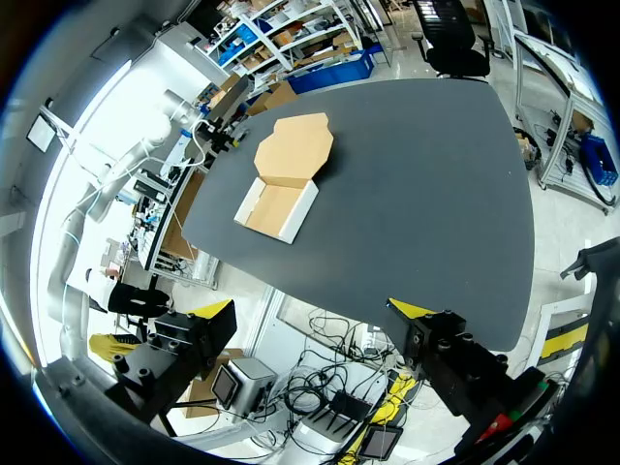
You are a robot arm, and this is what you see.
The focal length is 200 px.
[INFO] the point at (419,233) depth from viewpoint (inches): 12.2
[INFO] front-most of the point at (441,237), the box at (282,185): point at (441,237)
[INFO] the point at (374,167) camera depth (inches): 16.1
